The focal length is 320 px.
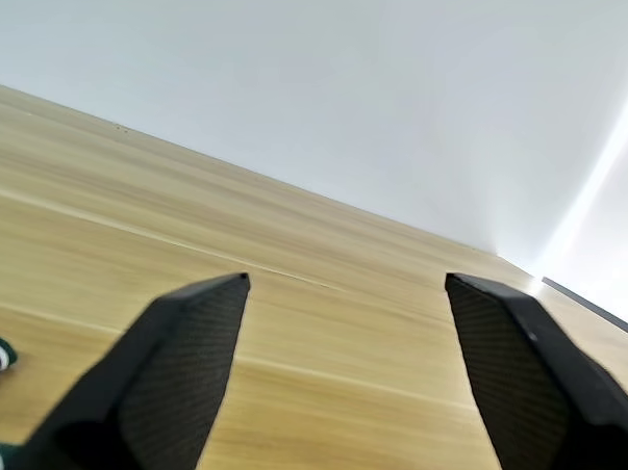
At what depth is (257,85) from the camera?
0.535 m

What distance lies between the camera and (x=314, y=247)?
0.389 m

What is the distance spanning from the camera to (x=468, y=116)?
58.8cm

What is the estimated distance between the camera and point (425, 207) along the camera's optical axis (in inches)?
25.18

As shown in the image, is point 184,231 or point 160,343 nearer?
point 160,343

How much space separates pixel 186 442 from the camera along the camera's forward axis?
6.3 cm

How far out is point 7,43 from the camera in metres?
0.492

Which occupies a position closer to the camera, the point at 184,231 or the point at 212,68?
the point at 184,231

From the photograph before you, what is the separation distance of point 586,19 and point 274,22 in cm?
54.8

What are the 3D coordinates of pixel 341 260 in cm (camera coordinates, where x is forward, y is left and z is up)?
(38.0, -3.3, -3.1)

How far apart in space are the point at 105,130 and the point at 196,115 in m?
0.137

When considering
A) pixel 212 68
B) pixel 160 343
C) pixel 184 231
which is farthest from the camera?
pixel 212 68

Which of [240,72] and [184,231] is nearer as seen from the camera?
[184,231]

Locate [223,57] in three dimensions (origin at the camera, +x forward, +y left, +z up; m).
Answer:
(0.518, 0.141, 0.274)

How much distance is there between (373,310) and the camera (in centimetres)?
29.9

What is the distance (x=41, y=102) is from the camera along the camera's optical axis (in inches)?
20.24

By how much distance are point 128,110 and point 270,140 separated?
0.231m

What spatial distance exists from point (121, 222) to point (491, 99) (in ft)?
2.024

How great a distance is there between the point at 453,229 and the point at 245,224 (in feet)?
1.543

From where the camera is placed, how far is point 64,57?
50.6 centimetres

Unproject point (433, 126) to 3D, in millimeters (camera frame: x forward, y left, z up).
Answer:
(583, -215, 194)

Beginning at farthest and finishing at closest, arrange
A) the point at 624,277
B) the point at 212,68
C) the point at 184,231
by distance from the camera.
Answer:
the point at 624,277 > the point at 212,68 > the point at 184,231

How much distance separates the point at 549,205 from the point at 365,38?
0.502 m
